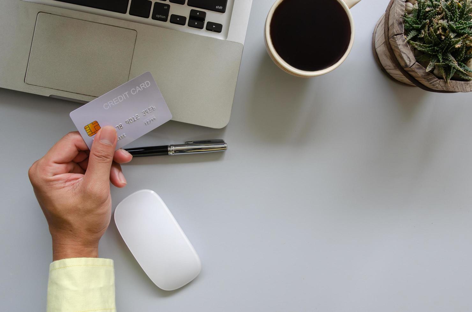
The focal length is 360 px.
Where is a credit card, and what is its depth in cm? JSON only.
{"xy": [124, 111], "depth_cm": 34.8}
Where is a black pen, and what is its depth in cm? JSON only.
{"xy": [180, 148], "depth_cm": 38.6}
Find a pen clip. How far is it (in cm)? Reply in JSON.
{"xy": [205, 142], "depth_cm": 38.8}
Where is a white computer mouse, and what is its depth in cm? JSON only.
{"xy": [157, 240], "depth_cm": 37.1}
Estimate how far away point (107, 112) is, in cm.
34.4
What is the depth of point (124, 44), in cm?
36.2
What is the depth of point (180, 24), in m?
0.360
